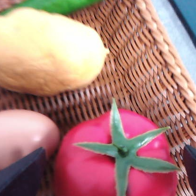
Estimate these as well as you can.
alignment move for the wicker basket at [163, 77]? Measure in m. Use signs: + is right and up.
(+0.038, +0.028)
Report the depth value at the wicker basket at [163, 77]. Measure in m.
0.171
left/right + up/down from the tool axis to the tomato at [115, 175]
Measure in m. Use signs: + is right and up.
(-0.001, -0.006)
